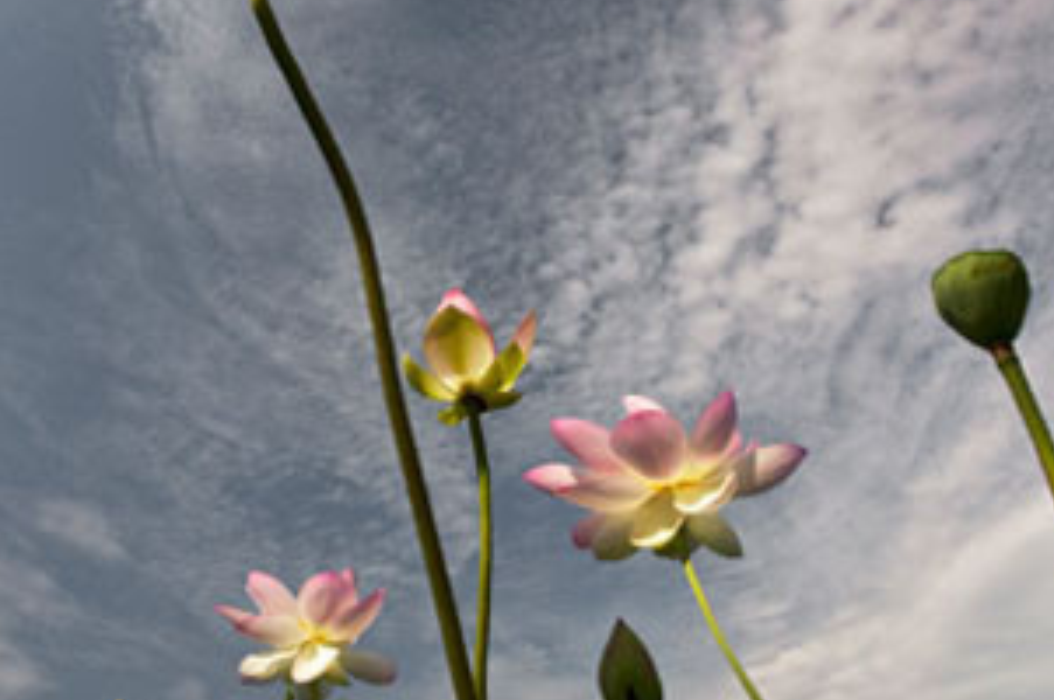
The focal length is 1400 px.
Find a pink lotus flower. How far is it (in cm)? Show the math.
Position in the image: (660, 477)
Opposite edges: (534, 484), (803, 456)
Apparent size = sqrt((803 - 534)^2 + (484 - 456)^2) = 270 px
Actual size: about 19.8 cm
Depth = focal length * actual size / apparent size = 1400 * 19.8 / 270 = 102.7 cm
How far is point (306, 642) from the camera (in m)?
1.272
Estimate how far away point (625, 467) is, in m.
1.024
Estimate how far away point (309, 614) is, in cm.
125.6
